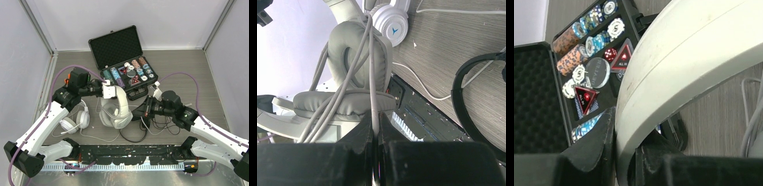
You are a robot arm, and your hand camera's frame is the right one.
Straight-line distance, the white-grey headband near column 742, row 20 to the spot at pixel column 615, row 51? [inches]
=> 15.5 in
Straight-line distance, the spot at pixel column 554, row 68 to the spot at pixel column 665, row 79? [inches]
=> 19.6 in
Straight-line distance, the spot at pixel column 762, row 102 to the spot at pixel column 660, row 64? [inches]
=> 12.0 in
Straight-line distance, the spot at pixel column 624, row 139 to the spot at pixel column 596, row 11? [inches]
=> 16.7 in
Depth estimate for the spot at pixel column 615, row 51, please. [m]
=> 0.457 m
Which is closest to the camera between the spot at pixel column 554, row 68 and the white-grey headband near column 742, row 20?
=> the white-grey headband near column 742, row 20
